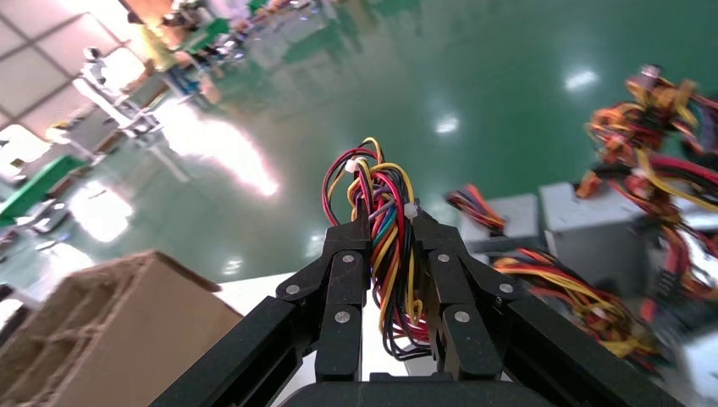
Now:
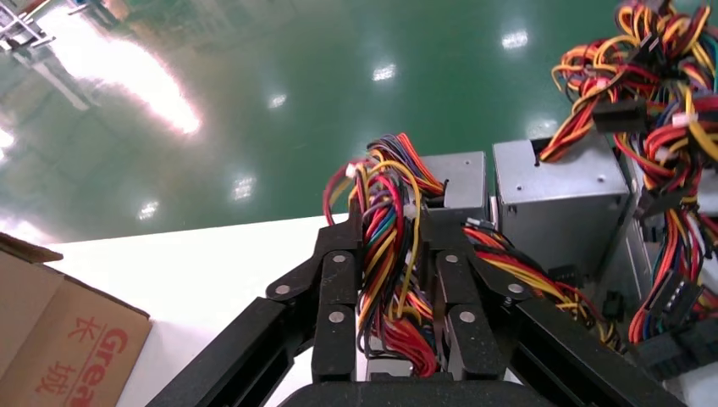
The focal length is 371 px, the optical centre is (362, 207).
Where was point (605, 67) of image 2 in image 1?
[620, 127]
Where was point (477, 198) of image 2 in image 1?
[532, 229]
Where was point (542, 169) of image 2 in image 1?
[579, 204]
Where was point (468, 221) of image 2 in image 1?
[524, 244]
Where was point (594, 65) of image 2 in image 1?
[612, 125]
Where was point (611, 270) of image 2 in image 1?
[649, 280]
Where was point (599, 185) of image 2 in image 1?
[624, 213]
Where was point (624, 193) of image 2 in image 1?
[644, 218]
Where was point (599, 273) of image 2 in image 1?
[642, 286]
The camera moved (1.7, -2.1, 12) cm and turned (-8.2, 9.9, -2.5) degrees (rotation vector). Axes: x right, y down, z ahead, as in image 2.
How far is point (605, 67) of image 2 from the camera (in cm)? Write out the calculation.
In image 1: (620, 127)
Lens distortion: small
With the camera's turn undone = (620, 127) rotated by (8.2, -9.9, 2.5) degrees = (546, 90)
Shift in x = 546 - 605 = -59 px
Pixels from centre = 546 - 362 = 184 px
Depth = (focal length * move right - pixels from centre * move ahead) / shift = (371 * 1.7 - 184 * 12) / (-59) = (630.7 - 2208) / (-59) = -1577.3 / (-59) = 26.7 cm
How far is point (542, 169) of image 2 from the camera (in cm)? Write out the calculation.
In image 1: (579, 204)
Lens distortion: small
With the camera's turn undone = (579, 204) rotated by (8.2, -9.9, 2.5) degrees = (503, 160)
Shift in x = 503 - 542 = -39 px
Pixels from centre = 503 - 362 = 141 px
Depth = (focal length * move right - pixels from centre * move ahead) / shift = (371 * 1.7 - 141 * 12) / (-39) = (630.7 - 1692) / (-39) = -1061.3 / (-39) = 27.2 cm
